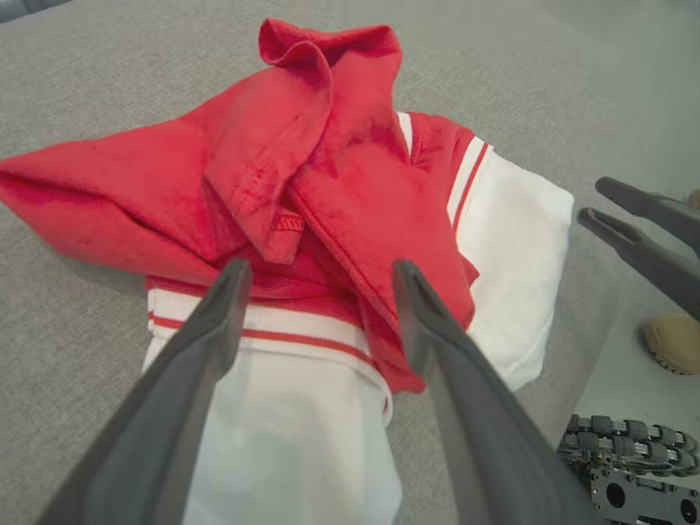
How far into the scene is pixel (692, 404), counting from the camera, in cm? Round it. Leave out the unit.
69
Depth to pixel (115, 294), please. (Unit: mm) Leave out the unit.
156
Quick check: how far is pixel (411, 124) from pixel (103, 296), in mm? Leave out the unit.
201
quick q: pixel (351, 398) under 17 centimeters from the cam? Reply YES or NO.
YES
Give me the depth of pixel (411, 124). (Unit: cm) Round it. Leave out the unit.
23
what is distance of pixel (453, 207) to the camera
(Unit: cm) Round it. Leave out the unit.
23
